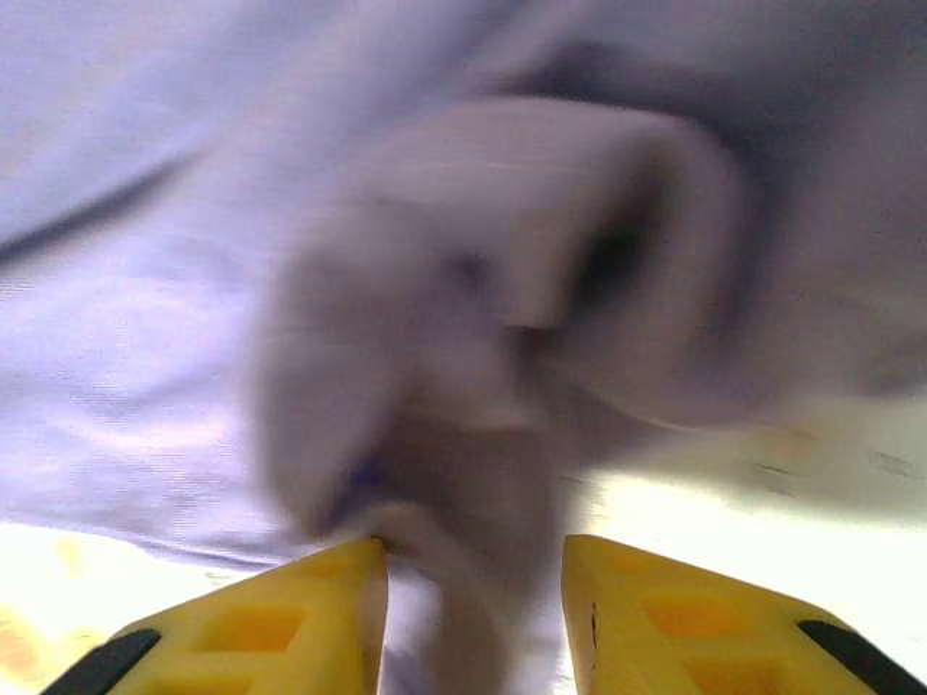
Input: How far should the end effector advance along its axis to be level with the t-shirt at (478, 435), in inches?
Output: 0.9in
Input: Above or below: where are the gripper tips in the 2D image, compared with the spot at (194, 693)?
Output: above
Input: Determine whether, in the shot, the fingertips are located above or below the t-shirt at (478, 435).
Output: below
